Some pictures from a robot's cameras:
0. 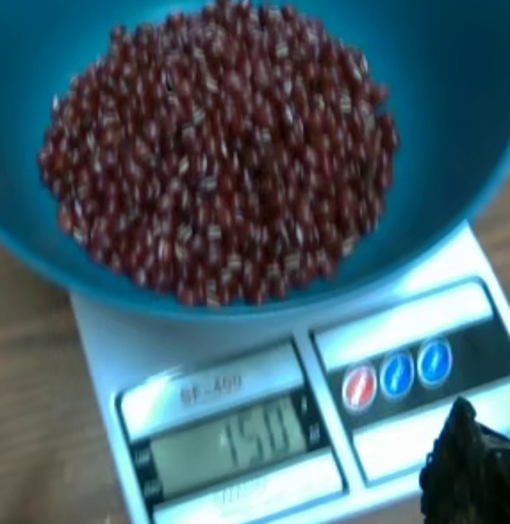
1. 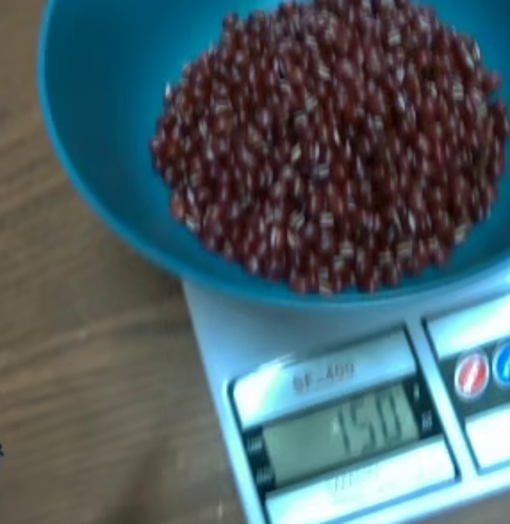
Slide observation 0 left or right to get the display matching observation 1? right
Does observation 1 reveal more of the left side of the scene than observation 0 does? yes
